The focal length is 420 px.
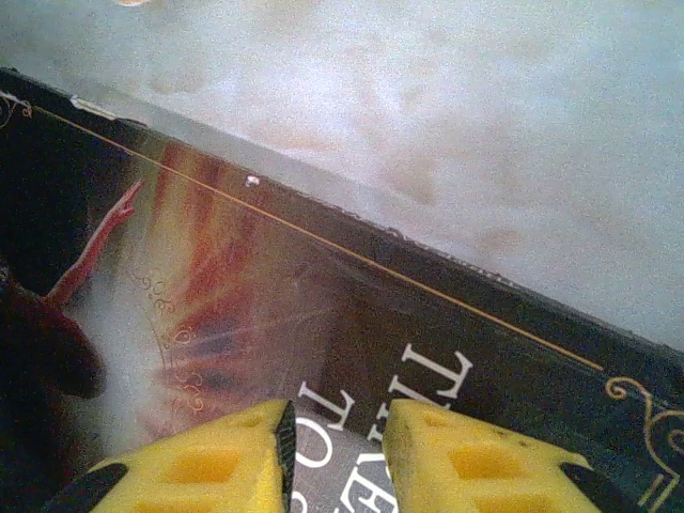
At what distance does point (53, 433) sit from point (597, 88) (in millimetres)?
187

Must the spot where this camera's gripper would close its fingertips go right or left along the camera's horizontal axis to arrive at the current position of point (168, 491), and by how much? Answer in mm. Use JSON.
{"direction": "left", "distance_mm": 25}

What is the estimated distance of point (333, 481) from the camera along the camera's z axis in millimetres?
102

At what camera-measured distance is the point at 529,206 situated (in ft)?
0.274

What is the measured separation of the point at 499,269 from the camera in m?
0.088

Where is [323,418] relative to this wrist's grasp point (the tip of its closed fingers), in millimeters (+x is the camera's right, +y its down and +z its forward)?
(-5, 3, 8)

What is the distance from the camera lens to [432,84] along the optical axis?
88 mm

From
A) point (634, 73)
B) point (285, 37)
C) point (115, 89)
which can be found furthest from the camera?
point (115, 89)

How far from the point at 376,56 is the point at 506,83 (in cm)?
2.8

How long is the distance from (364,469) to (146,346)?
2.90 inches

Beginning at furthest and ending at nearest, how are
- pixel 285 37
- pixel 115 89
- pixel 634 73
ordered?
pixel 115 89 → pixel 285 37 → pixel 634 73

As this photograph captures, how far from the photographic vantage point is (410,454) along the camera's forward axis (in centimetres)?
7.4

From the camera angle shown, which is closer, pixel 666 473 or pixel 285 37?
pixel 666 473

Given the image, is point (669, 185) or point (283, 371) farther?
point (283, 371)

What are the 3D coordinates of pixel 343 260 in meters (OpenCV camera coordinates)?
(0.000, 0.000, 0.095)

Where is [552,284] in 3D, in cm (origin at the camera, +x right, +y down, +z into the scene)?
(4.2, 0.5, 8.4)

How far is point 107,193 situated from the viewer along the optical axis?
12.0cm

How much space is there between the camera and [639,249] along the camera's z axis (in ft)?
0.253

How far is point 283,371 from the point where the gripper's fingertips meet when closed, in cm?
2.1

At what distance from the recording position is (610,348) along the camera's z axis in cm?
7.6

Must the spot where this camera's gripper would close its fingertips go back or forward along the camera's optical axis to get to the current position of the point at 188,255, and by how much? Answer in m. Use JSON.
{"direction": "forward", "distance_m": 0.020}

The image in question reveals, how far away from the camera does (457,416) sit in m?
0.080

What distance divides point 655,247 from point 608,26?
41mm

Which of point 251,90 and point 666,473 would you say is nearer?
point 666,473

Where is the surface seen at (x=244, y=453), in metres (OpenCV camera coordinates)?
(-0.016, 0.031, 0.068)

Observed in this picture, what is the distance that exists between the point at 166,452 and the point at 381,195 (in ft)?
0.215

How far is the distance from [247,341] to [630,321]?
86 millimetres
